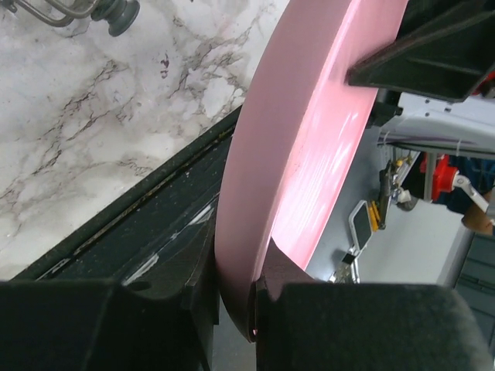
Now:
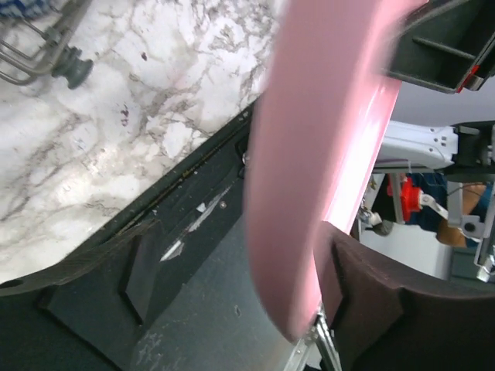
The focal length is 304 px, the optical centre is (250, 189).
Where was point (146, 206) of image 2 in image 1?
[178, 167]
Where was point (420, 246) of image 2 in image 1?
[439, 225]
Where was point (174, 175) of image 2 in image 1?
[210, 136]
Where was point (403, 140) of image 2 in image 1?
[467, 124]
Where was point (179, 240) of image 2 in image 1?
[209, 205]
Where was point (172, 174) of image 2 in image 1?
[208, 134]
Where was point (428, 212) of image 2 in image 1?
[459, 195]
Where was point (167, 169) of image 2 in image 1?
[204, 129]
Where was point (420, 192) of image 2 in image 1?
[455, 172]
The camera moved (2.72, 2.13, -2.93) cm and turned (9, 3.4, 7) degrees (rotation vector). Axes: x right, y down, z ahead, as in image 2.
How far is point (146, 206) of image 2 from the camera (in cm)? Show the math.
Match in image 1: (178, 167)
Lens distortion: small
With the camera's turn undone = (178, 167) rotated by (-9, -3.4, -7) degrees = (159, 225)
Parallax in y = 225 − 206 = 19 px
Pixels from centre = 225 − 189 = 36 px
Depth = (focal length × move down − pixels from centre × move ahead) ÷ parallax = (304 × 2.13 − 36 × (-2.93)) ÷ 19 = (647.52 − (-105.48)) ÷ 19 = 753 ÷ 19 = 39.6 cm
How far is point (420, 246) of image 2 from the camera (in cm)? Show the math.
Match in image 1: (439, 225)
Lens distortion: small
With the camera's turn undone = (439, 225) rotated by (-9, -3.4, -7) degrees = (425, 250)
Parallax in x = 425 − 420 = 5 px, too small to triangulate
Estimated depth ≈ 238.6 cm
